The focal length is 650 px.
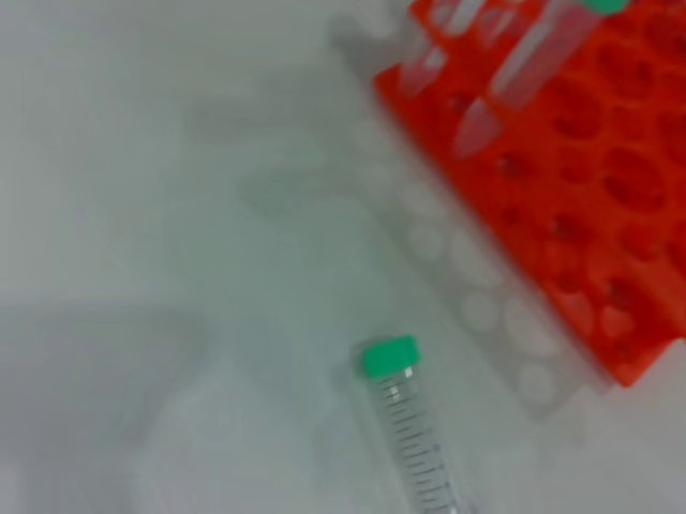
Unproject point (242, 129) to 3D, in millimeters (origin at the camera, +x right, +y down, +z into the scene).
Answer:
(-37, -53, 263)

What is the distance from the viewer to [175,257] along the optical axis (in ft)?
0.76

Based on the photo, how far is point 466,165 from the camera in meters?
0.27

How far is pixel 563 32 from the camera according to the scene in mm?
198

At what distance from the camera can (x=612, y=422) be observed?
259 mm

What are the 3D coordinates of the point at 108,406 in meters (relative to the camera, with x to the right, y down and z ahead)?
(-0.071, 0.046, 0.206)

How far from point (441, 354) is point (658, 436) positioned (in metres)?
0.10

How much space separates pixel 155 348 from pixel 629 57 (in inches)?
8.23

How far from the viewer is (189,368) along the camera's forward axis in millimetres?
217

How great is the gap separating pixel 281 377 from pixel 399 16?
17.8 cm

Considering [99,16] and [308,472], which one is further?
[99,16]

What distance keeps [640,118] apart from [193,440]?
0.647 feet

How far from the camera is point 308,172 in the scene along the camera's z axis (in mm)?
264

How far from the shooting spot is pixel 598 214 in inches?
8.90

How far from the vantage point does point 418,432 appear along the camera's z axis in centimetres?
23.1

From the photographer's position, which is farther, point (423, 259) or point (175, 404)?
point (423, 259)

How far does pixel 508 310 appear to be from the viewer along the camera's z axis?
266mm

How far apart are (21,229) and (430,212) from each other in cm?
15.4

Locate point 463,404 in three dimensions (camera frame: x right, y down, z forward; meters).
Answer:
(0.047, 0.054, 0.243)

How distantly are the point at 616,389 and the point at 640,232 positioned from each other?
2.93 inches
